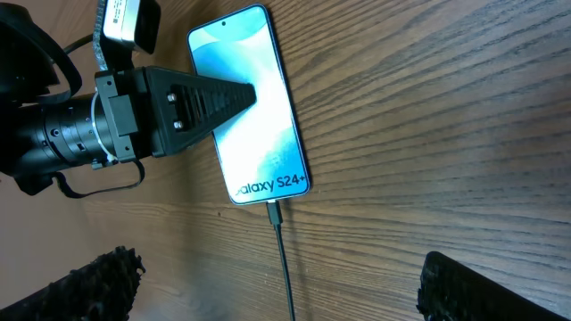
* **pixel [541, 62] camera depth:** 13.9 cm
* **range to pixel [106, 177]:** 58.5 cm
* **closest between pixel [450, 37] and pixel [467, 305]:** Pixel [467, 305]
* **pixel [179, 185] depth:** 39.6 cm
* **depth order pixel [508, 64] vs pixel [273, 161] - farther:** Pixel [273, 161]
